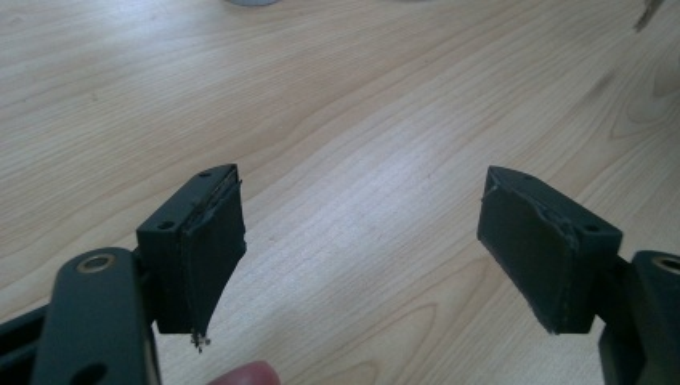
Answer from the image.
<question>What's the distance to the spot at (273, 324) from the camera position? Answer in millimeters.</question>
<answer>154 mm.</answer>
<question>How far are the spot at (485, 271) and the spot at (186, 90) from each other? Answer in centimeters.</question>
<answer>20.1 cm.</answer>
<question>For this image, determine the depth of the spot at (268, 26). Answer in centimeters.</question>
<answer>25.1 cm.</answer>
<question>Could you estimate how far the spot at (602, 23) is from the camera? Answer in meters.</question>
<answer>0.306 m.</answer>
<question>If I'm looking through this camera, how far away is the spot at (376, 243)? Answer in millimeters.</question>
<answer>178 mm.</answer>
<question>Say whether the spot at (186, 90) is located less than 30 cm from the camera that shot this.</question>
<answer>Yes.</answer>
